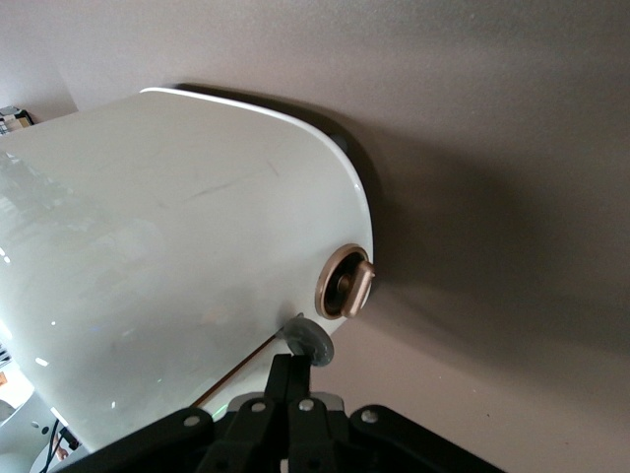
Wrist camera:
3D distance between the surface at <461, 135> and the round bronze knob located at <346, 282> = 0.085 meters
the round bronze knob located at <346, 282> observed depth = 0.188 meters
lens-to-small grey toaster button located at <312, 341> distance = 0.148 meters
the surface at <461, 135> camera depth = 0.159 meters
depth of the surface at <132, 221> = 0.134 meters
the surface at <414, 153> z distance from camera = 0.177 meters
